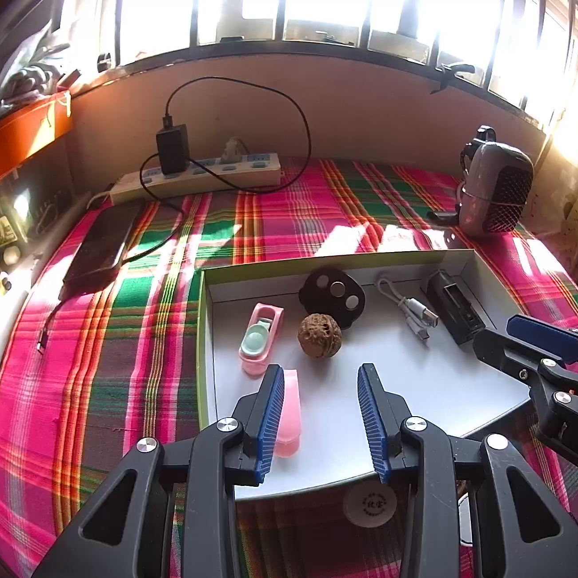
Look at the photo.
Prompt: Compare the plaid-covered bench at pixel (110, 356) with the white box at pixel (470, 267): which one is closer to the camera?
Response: the plaid-covered bench

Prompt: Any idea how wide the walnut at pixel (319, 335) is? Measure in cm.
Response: approx. 2.7 centimeters

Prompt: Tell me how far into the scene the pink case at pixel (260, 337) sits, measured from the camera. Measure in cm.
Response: approx. 15.9 centimeters

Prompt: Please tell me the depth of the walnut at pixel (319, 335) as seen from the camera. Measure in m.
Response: approx. 0.164 meters

